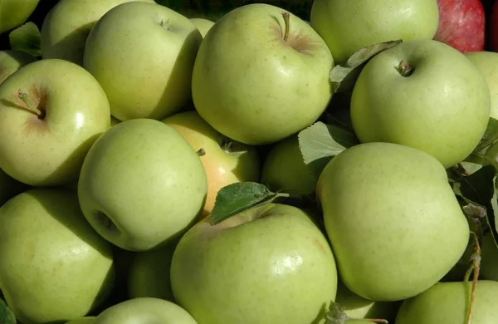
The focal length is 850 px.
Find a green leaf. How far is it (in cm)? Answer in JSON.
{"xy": [355, 66], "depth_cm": 44.7}
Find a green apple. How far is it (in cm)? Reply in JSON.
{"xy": [391, 220], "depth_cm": 39.0}
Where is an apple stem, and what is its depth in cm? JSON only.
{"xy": [287, 24], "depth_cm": 43.5}
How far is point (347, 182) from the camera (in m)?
0.401
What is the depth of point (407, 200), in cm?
39.0
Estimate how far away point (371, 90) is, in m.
0.428
